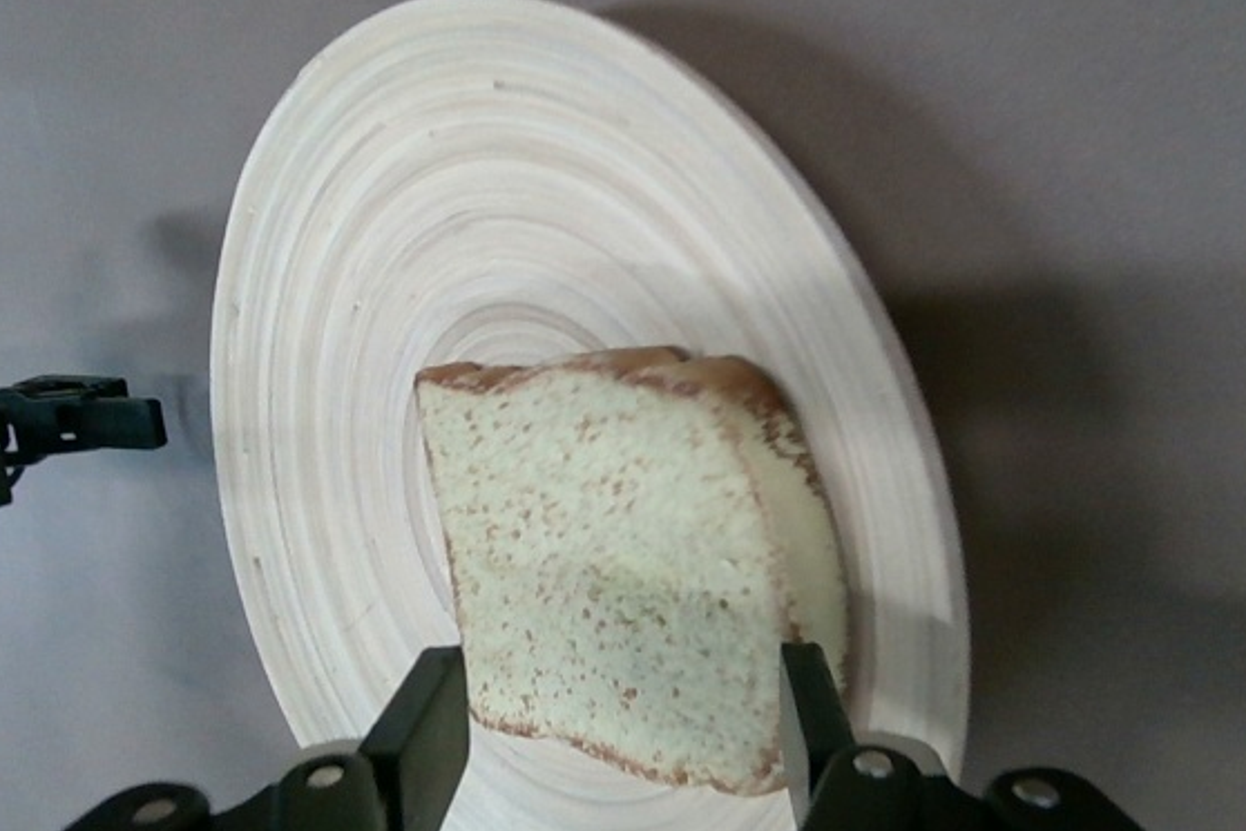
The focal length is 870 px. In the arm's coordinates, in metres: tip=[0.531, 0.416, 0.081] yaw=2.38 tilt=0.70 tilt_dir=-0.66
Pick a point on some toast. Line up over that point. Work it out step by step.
Toast: pixel (630, 570)
Going straight down, the gripper lands at: (728, 618)
Error right in the picture ≈ -0.028 m
Error up in the picture ≈ 0.004 m
Picture right, in the arm's axes = (cos(yaw), sin(yaw)) = (cos(2.38), sin(2.38)) = (-0.724, 0.690)
Picture up, in the arm's axes = (-sin(yaw), cos(yaw)) = (-0.690, -0.724)
Move = error right × picture right + error up × picture up = -0.028 × (-0.724, 0.690) + 0.004 × (-0.690, -0.724) = (0.018, -0.022) m
Target = tip + move = (0.531, 0.416) + (0.018, -0.022) = (0.549, 0.394) m
Distance to move = √(0.018² + (-0.022)²) = 0.028 m
Lined up before moving (within 0.02 m)? 0.028 ≥ 0.02, so no
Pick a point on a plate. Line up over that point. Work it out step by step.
Plate: pixel (407, 211)
Going straight down, the gripper lands at: (728, 618)
Error right in the picture ≈ -0.134 m
Error up in the picture ≈ 0.089 m
Picture right, in the arm's axes = (cos(yaw), sin(yaw)) = (cos(2.38), sin(2.38)) = (-0.724, 0.690)
Picture up, in the arm's axes = (-sin(yaw), cos(yaw)) = (-0.690, -0.724)
Move = error right × picture right + error up × picture up = -0.134 × (-0.724, 0.690) + 0.089 × (-0.690, -0.724) = (0.036, -0.157) m
Target = tip + move = (0.531, 0.416) + (0.036, -0.157) = (0.567, 0.259) m
Distance to move = √(0.036² + (-0.157)²) = 0.161 m
Lined up before moving (within 0.02 m)? 0.161 ≥ 0.02, so no
